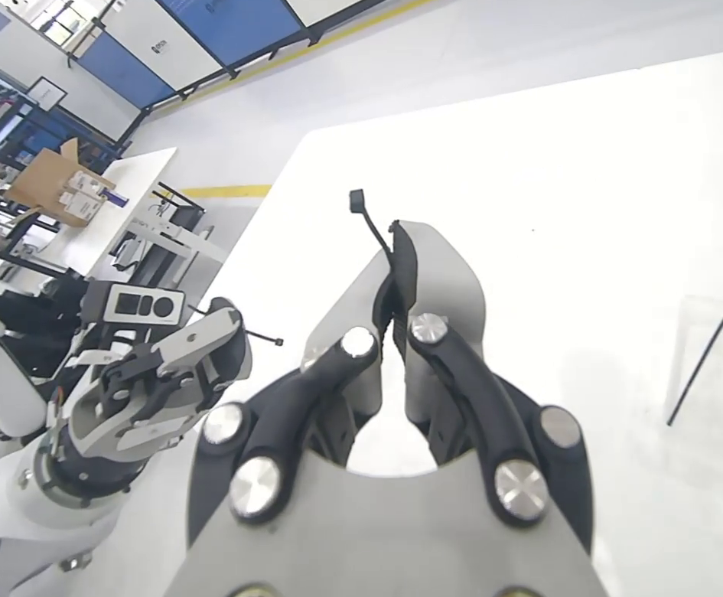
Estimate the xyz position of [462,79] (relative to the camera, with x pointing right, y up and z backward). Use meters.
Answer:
(0.477, 1.044, -1.430)

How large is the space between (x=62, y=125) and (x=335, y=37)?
305.1 centimetres

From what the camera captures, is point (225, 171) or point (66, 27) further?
point (66, 27)

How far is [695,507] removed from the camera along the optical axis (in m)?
0.204

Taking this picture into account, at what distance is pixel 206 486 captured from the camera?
7.4 centimetres

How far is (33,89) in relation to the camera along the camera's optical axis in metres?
3.472

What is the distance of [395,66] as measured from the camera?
1.793 meters

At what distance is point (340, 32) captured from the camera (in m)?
2.347

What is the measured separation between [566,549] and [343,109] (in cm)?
226.2

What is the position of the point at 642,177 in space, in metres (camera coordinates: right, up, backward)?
(0.274, 0.116, -0.278)

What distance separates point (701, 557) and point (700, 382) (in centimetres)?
10.2

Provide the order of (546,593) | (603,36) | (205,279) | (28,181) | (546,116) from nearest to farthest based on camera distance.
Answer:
(546,593), (546,116), (603,36), (28,181), (205,279)

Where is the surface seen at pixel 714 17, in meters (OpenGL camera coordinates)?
(1.135, 0.902, -0.801)

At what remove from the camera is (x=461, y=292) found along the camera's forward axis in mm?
97

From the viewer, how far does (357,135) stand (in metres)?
0.613

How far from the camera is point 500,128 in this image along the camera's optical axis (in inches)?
16.31

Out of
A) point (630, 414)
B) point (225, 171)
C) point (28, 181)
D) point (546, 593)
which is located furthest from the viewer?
point (225, 171)

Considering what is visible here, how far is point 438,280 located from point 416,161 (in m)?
0.445

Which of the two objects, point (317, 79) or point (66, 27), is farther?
point (66, 27)

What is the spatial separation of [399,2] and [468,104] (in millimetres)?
2292

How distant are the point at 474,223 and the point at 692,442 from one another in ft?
0.893

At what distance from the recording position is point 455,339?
0.085 m

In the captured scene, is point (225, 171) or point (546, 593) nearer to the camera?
point (546, 593)
